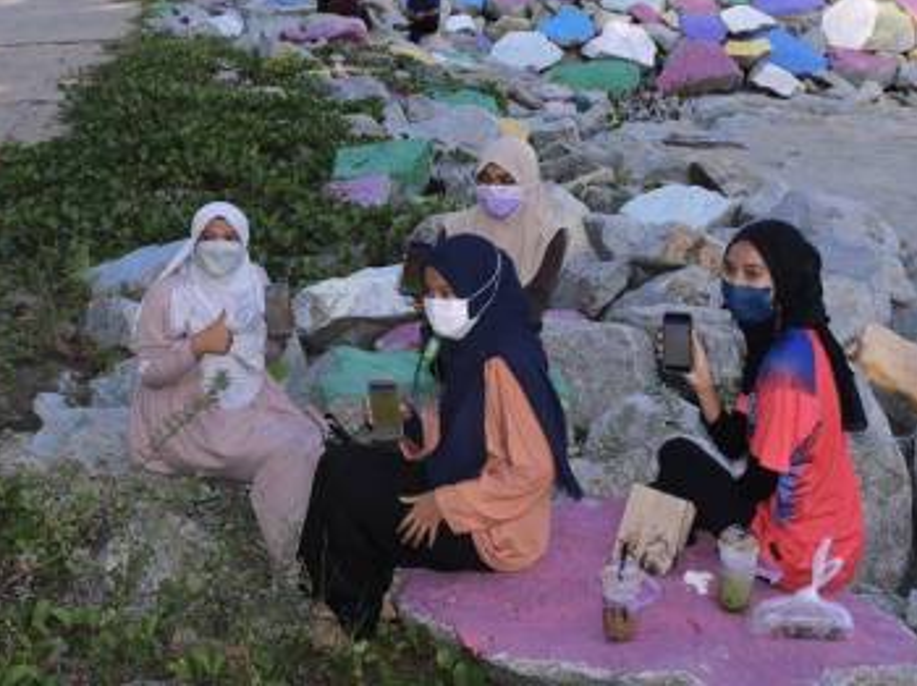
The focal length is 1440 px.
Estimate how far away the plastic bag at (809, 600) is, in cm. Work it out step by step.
Edges: (752, 620), (853, 620)
Actual size ≈ 25.4 cm
Apparent size = 853 − 752 = 101 px
Distance from the camera = focal length × actual size / apparent size = 1440 × 25.4 / 101 = 362.1 cm
